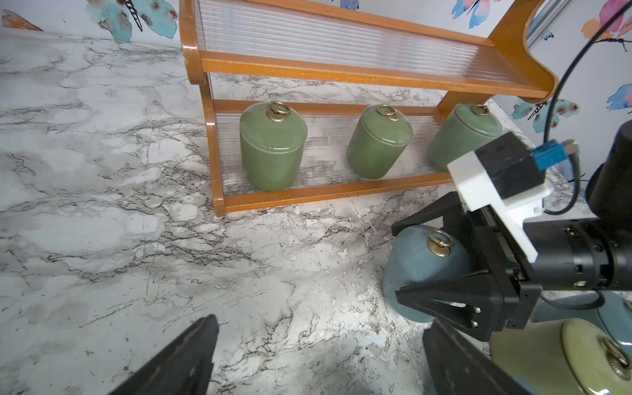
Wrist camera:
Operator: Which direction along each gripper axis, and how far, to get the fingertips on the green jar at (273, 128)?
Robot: left 4.8 centimeters, then up 4.7 centimeters, then forward 17.7 centimeters
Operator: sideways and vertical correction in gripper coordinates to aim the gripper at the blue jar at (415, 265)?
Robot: right 9.6 centimeters, then down 6.5 centimeters
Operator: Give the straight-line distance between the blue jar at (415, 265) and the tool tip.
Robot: 15.7 centimeters
